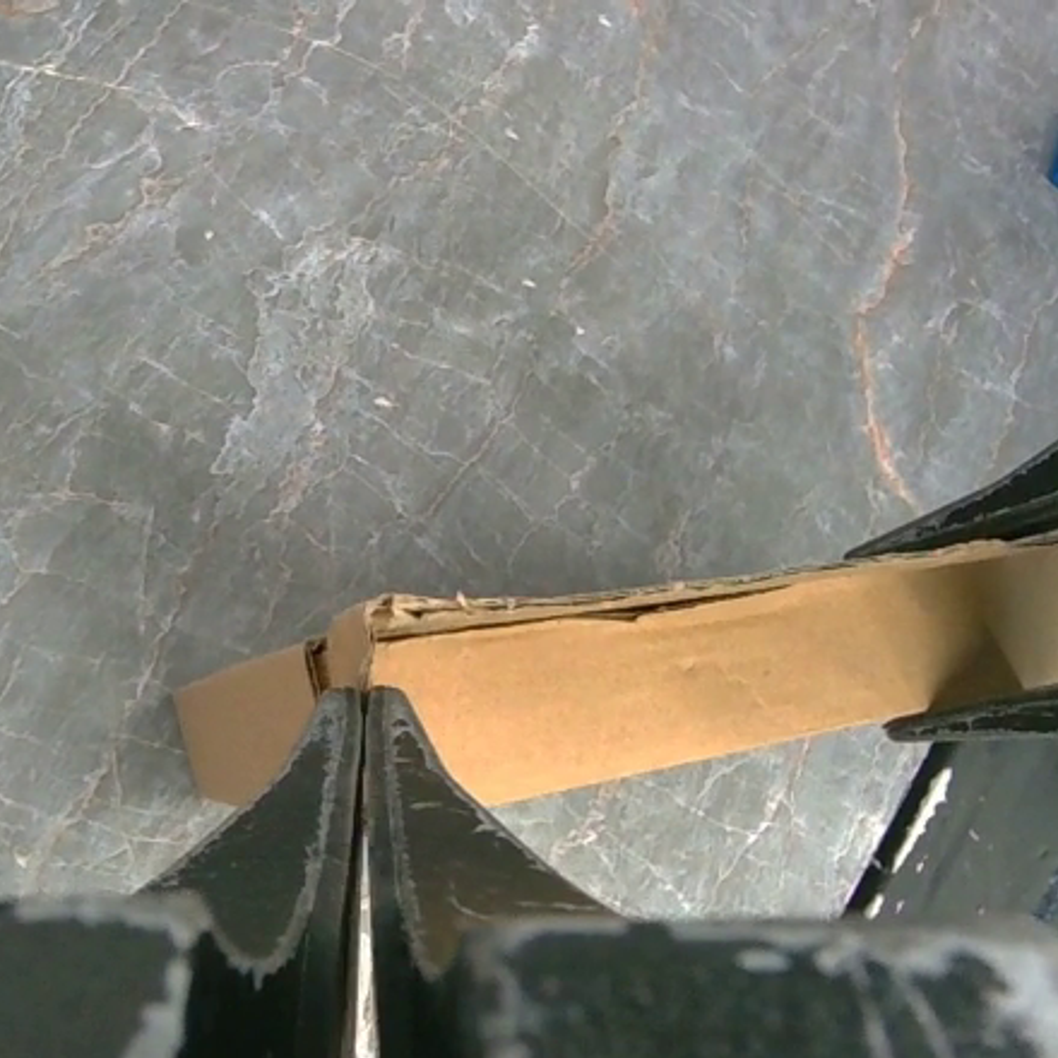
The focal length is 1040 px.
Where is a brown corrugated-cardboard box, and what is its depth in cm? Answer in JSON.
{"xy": [597, 686], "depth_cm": 17.8}
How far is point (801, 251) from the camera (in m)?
0.401
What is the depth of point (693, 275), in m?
0.380
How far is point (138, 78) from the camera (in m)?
0.324
